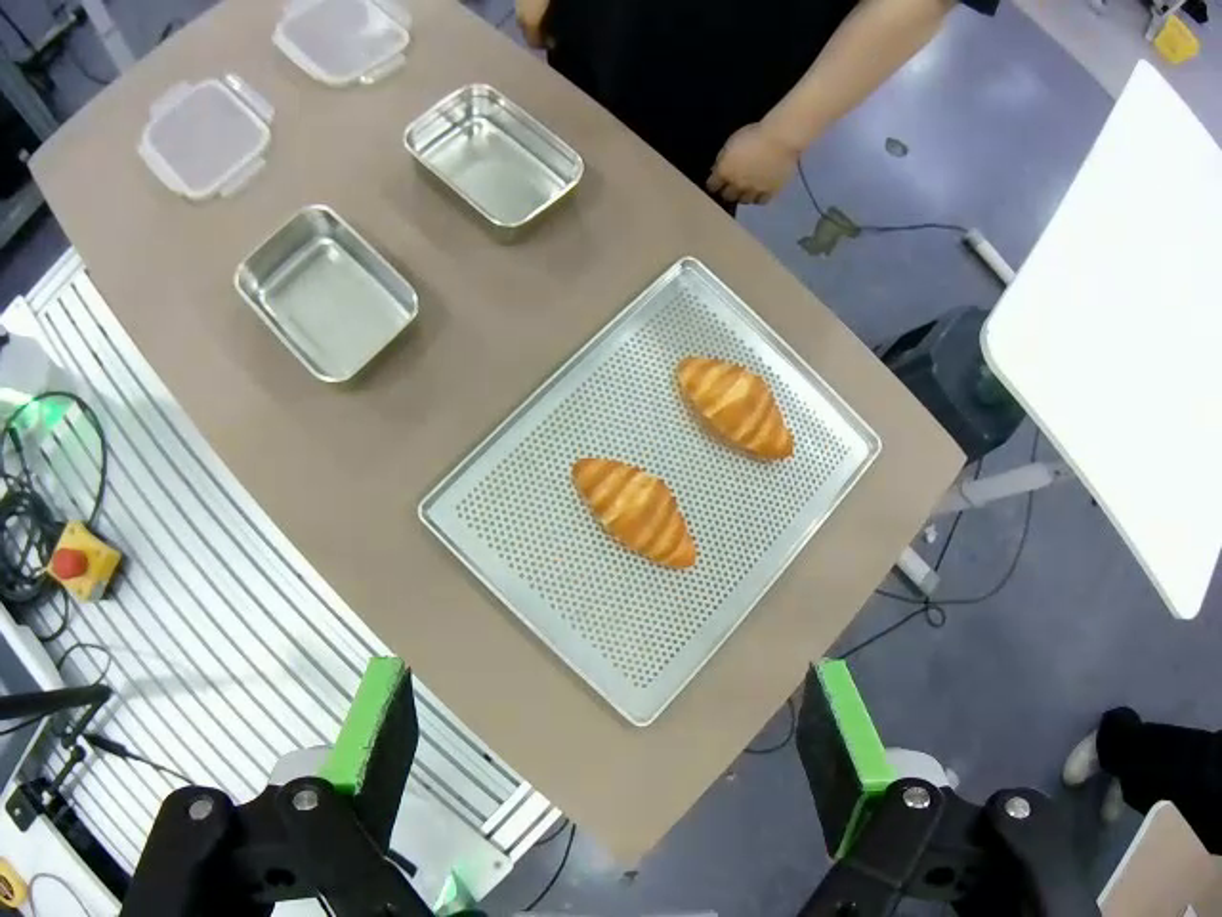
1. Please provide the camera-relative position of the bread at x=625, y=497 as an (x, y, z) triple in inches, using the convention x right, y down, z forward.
(0.5, 0.9, 25.2)
